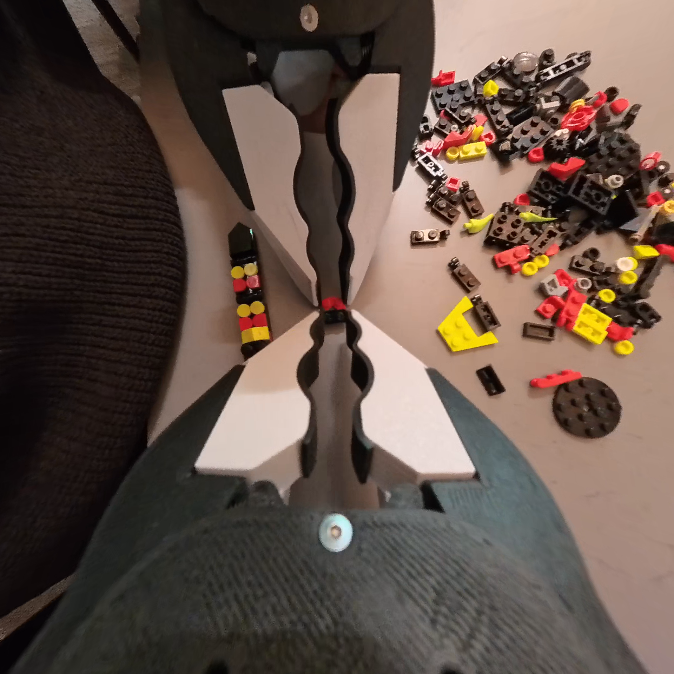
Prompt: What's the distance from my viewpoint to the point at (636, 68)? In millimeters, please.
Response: About 180 millimeters

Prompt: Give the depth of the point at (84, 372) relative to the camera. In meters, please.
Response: About 0.150 meters

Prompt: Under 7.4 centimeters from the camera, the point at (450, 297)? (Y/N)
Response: N

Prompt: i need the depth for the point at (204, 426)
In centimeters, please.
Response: About 7.3 centimeters

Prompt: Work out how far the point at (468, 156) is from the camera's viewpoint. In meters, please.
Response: About 0.178 meters

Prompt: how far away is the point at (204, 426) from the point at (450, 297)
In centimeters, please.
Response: About 14.8 centimeters

